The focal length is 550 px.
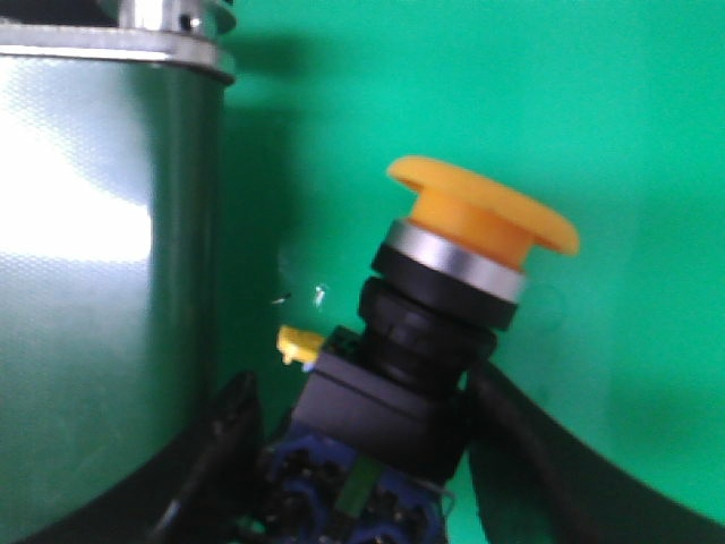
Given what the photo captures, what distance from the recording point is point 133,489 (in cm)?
7.4

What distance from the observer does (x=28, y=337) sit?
0.357 ft

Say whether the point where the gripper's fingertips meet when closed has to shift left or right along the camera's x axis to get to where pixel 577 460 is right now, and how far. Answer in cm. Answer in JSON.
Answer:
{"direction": "right", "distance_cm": 2.9}

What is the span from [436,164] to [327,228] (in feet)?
0.20

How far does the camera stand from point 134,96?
11.0 cm

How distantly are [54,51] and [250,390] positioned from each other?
7.4 cm

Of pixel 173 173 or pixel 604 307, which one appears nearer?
pixel 173 173

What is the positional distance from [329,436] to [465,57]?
0.378 feet

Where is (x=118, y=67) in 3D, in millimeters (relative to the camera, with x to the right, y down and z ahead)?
(-48, -37, 109)

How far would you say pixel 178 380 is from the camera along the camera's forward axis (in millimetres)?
119

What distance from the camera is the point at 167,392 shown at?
0.12 meters

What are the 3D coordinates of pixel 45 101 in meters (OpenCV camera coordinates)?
(-0.061, -0.030, 0.107)

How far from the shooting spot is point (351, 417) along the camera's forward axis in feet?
0.33

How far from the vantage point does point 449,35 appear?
0.530 feet

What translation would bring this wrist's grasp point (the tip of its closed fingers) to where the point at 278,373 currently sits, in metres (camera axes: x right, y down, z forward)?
(-0.027, 0.002, 0.048)

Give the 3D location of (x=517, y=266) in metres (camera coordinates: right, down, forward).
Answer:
(0.030, 0.001, 0.111)

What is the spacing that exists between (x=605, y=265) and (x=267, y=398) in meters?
0.11

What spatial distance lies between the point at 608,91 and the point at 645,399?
9.3cm

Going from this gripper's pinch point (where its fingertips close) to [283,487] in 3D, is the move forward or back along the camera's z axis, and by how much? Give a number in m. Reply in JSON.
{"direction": "back", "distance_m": 0.020}

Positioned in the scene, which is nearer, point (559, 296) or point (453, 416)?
point (453, 416)

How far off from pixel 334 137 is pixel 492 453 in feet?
0.33

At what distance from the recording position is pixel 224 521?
86 mm

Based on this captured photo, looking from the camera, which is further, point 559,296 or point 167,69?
point 559,296

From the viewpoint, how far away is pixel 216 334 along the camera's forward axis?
132 mm

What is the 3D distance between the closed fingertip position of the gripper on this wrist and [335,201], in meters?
0.07
